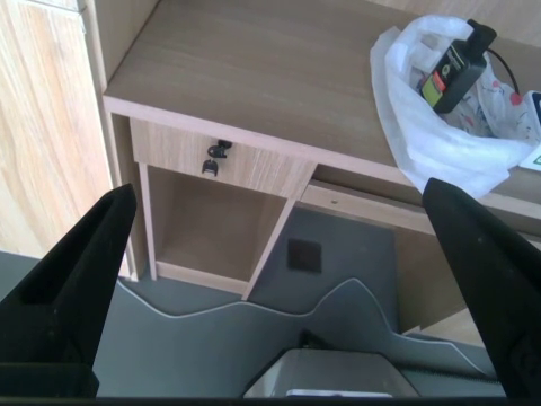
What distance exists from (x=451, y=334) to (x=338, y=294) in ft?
1.066

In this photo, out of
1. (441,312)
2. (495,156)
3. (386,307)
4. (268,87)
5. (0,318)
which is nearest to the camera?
(0,318)

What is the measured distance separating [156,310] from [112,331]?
5.17 inches

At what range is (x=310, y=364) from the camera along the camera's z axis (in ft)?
2.858

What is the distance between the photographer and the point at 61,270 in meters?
0.088

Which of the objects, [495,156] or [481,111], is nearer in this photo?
[495,156]

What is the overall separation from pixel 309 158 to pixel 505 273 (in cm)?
43.9

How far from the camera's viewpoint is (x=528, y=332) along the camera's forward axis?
0.085m

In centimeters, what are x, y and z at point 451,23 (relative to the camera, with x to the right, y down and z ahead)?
(28.5, -28.5, 60.4)

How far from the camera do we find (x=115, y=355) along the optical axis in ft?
3.154

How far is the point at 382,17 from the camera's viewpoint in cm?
72.9

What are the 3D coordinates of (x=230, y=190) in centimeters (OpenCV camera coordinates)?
(-13.2, -4.1, 118.7)

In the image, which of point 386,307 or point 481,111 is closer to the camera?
point 481,111

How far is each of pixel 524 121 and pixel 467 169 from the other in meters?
0.178

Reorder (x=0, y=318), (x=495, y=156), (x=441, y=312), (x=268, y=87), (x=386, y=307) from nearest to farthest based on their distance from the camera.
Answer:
(x=0, y=318) → (x=495, y=156) → (x=268, y=87) → (x=441, y=312) → (x=386, y=307)

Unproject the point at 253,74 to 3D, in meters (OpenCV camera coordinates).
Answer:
(-0.028, -0.196, 0.564)

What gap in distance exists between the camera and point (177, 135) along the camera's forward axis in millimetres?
544

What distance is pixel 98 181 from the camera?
2.140 ft

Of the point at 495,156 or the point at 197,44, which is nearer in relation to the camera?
the point at 495,156

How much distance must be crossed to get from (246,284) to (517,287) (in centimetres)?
98.0

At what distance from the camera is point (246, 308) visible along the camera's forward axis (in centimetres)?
110.1

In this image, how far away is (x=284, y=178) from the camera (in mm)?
593

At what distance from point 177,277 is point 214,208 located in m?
0.241
